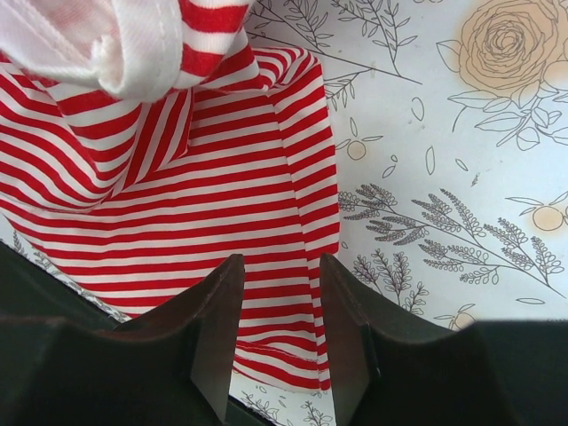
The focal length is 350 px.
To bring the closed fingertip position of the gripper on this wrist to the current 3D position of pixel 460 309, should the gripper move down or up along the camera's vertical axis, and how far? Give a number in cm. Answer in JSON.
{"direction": "down", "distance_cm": 2.6}

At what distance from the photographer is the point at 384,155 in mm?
169

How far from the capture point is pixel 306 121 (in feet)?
0.567

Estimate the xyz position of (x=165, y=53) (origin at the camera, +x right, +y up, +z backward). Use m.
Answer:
(-0.022, 0.030, -0.063)

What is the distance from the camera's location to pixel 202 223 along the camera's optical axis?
0.642ft

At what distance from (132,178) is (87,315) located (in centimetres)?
13.1

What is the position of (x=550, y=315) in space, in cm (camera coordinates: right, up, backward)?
(12.1, -4.5, -15.7)

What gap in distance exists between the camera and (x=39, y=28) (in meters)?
0.064

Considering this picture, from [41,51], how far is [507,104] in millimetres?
167

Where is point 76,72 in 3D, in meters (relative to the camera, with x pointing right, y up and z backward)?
(-0.038, 0.026, -0.062)

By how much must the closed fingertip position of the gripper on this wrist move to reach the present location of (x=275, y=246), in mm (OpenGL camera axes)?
(-3, 4, -32)

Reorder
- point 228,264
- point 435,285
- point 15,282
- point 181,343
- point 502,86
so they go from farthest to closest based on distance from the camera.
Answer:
point 15,282 → point 435,285 → point 502,86 → point 228,264 → point 181,343

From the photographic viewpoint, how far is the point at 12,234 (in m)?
0.260

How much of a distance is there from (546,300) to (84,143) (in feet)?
0.661

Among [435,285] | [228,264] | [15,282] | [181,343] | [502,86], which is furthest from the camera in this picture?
[15,282]

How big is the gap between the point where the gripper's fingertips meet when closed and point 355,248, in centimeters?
4.9

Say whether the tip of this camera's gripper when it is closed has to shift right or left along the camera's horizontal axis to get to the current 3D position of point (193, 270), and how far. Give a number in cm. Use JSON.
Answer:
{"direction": "left", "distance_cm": 4.9}

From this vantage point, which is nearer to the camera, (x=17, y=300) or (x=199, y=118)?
(x=199, y=118)

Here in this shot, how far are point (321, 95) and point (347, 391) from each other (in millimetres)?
131

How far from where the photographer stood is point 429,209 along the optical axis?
0.547ft

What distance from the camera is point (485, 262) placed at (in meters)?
0.162

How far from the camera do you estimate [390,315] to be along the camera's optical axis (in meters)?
0.081

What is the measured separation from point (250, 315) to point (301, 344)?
0.029m

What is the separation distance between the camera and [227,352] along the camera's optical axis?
10.8cm

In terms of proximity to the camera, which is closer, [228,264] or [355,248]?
[228,264]

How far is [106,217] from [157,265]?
46 mm
